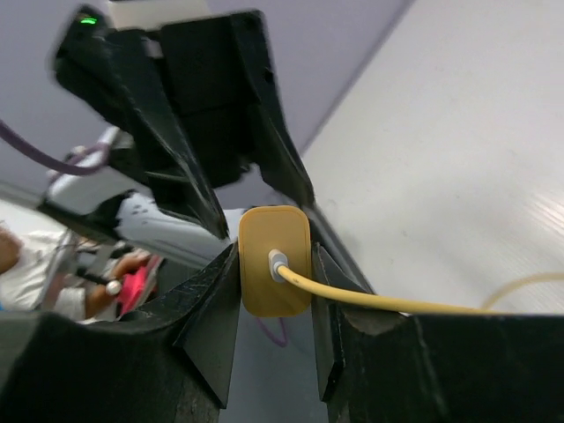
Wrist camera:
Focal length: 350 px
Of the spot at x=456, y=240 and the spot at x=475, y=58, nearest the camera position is the spot at x=456, y=240.
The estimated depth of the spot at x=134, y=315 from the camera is 7.7 cm.
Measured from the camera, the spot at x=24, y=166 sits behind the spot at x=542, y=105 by 30.7 cm.
